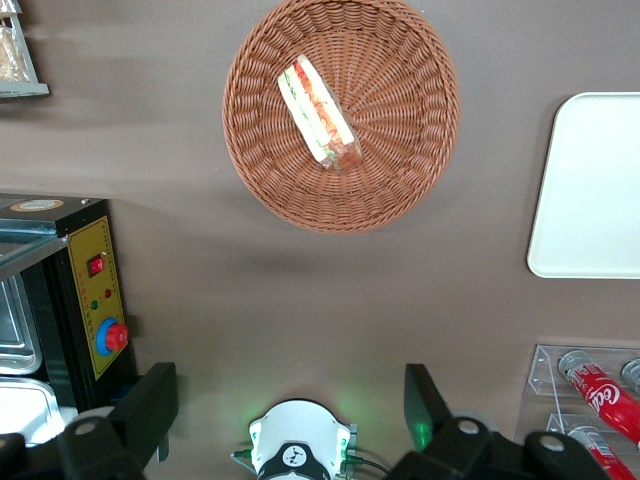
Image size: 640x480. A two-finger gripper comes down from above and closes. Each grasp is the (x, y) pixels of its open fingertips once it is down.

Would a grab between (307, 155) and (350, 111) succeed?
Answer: Yes

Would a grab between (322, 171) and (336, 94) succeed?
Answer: No

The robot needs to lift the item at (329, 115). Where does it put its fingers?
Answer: [[292, 150], [353, 97]]

